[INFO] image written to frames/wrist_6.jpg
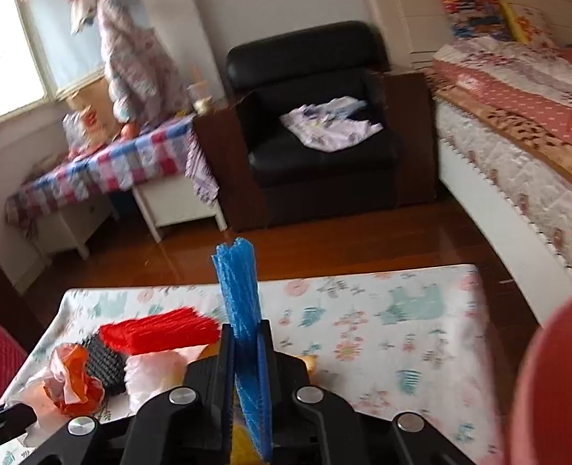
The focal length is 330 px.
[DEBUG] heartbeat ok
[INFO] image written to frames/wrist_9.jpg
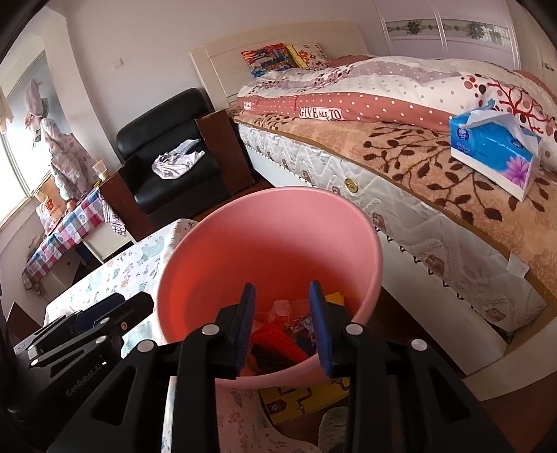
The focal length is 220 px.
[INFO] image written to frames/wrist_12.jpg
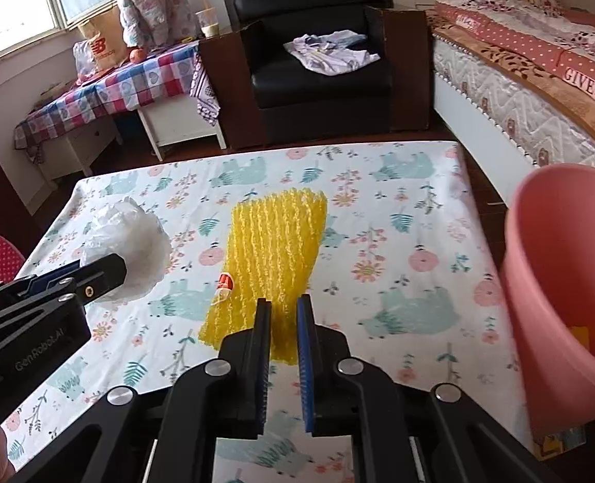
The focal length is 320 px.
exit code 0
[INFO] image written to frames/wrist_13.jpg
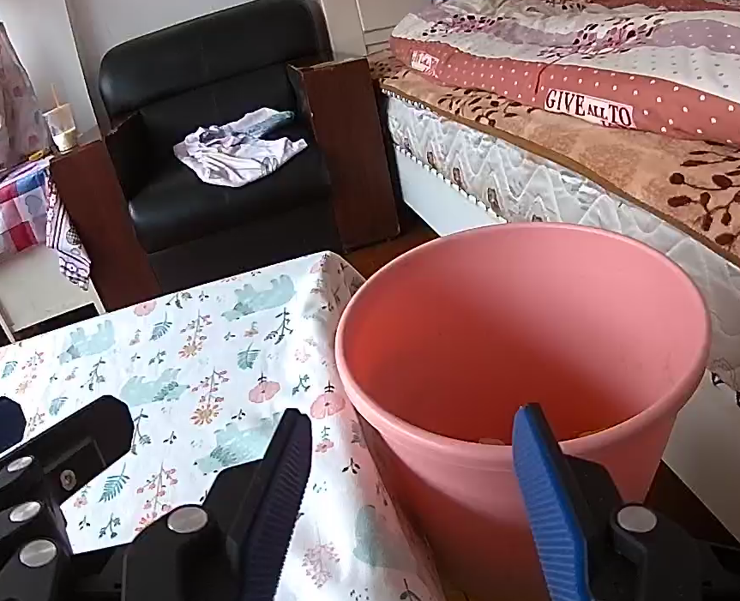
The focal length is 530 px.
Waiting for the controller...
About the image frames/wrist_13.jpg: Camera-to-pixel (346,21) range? approximately 5.7 ft
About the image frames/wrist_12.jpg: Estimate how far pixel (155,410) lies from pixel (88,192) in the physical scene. approximately 1.4 ft
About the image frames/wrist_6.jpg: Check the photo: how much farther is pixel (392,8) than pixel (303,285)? approximately 3.4 ft
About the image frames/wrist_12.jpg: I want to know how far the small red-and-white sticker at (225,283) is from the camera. approximately 0.5 ft
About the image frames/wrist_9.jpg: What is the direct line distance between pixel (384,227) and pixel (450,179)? approximately 0.7 ft
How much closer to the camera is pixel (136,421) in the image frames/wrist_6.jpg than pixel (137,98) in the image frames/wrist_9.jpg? 4.2 ft
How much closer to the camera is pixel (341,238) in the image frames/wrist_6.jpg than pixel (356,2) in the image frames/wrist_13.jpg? 1.5 ft
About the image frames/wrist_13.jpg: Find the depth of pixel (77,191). approximately 4.1 ft
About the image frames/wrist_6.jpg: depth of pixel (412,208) approximately 4.3 ft
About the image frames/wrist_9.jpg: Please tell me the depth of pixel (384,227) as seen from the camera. approximately 1.4 ft
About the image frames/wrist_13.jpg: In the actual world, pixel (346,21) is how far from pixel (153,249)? approximately 3.6 ft
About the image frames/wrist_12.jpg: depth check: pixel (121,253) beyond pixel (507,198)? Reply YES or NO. NO
